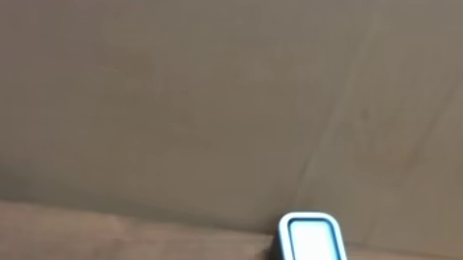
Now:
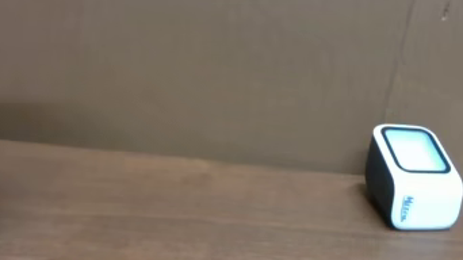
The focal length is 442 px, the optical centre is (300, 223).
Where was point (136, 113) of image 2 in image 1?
[44, 166]
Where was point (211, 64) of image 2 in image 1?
[126, 134]
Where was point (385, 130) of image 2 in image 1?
[290, 222]
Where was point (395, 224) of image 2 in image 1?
out of view
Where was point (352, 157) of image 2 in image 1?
[264, 220]
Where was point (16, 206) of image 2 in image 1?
out of view
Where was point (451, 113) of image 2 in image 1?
[358, 194]
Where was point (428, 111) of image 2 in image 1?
[337, 188]
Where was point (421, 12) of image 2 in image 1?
[339, 116]
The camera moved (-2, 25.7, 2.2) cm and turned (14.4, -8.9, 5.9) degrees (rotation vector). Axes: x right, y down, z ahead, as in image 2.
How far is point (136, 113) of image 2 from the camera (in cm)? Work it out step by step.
Same point in image 1: (44, 166)
Lens distortion: small
With the camera's turn undone = (44, 166) rotated by (-14.4, 8.9, -5.9) degrees = (129, 299)
Shift in y = 299 - 113 = 186 px
Pixels from centre = 299 - 223 = 76 px
Depth = (focal length × move down - pixels from centre × move ahead) / shift = (442 × 25.7 - 76 × 2.2) / 186 = (11359.4 - 167.2) / 186 = 11192.2 / 186 = 60.2 cm
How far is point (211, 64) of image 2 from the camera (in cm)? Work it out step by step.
Same point in image 1: (126, 134)
Lens distortion: small
With the camera's turn undone = (126, 134) rotated by (-14.4, 8.9, -5.9) degrees = (201, 262)
Shift in y = 262 - 64 = 198 px
Pixels from centre = 262 - 223 = 39 px
Depth = (focal length × move down - pixels from centre × move ahead) / shift = (442 × 25.7 - 39 × 2.2) / 198 = (11359.4 - 85.8) / 198 = 11273.6 / 198 = 56.9 cm
